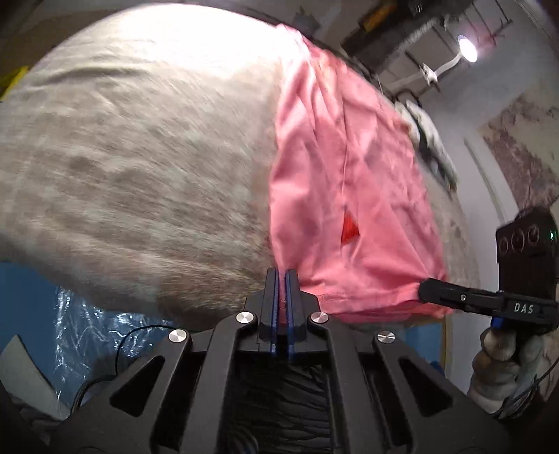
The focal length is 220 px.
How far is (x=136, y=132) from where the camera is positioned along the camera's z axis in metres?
0.135

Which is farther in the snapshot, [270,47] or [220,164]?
[270,47]

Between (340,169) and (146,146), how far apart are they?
0.605 feet

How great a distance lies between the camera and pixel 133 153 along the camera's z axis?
0.128 m

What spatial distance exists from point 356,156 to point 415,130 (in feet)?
1.326

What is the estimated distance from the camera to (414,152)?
0.442 metres

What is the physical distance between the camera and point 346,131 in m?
0.263

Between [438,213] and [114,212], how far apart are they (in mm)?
506

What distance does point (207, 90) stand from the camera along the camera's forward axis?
0.608 ft

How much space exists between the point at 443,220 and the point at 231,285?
1.474ft

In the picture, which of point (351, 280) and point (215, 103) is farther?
point (215, 103)

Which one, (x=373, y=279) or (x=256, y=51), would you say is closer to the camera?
(x=373, y=279)

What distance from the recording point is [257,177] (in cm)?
16.8

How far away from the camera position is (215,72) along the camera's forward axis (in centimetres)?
20.5

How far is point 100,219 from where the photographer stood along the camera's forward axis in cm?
10.2

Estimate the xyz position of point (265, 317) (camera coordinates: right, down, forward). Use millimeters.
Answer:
(-6, 39, 82)

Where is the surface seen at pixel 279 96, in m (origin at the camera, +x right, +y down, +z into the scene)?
(-0.001, -0.155, 0.233)

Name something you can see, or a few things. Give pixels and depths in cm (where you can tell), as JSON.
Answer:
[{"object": "pink T-shirt", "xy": [349, 188], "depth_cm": 20.8}, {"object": "lamp", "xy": [467, 45]}, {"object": "grey bed cover", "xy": [139, 157], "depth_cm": 12.9}]
